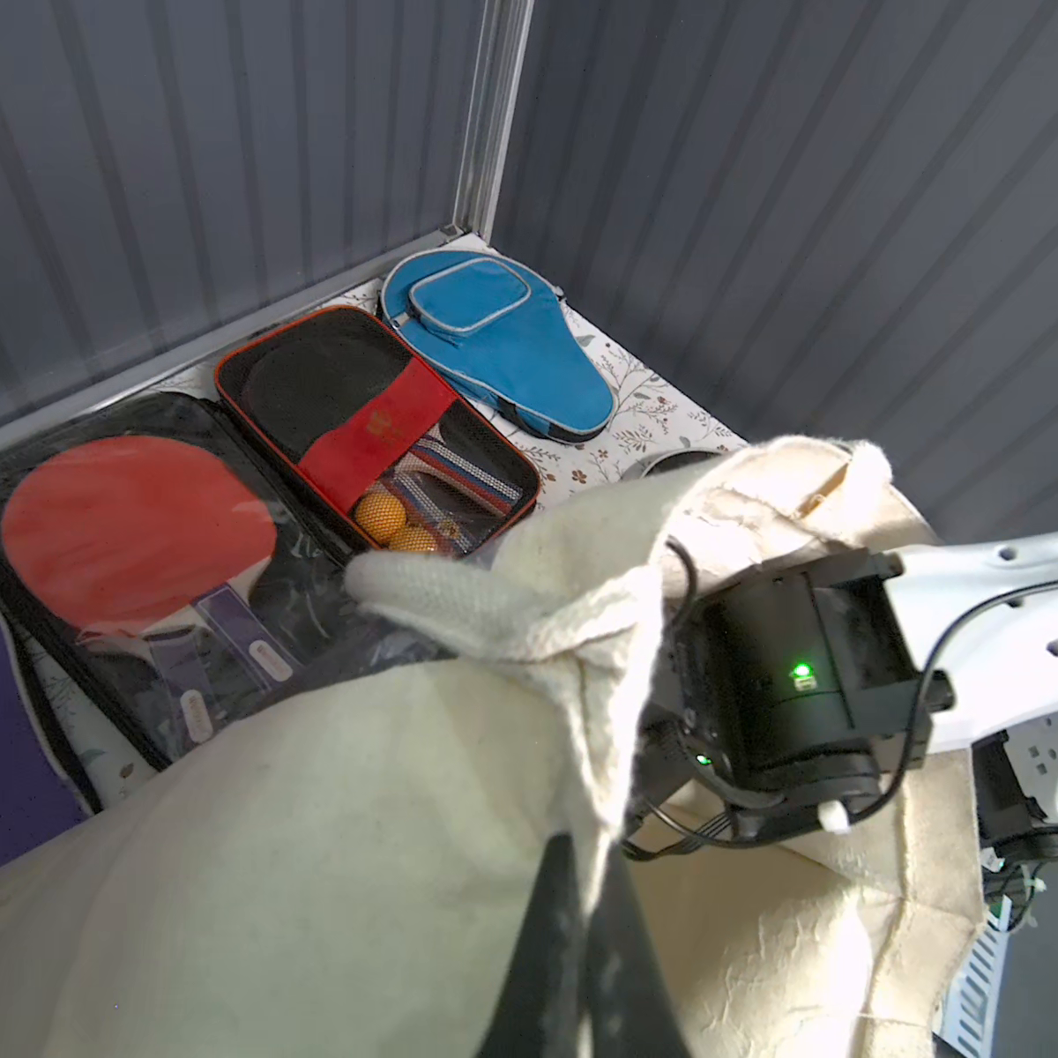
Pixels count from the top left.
Query: Please estimate the real-world length of the bag at (469, 306), taking its longest visible dimension. (Unit: cm)
Result: 29 cm end to end.
Query: I'd like to know which is nearer the camera: the bag at (469, 306) or the red paddle.
Result: The red paddle, it seems.
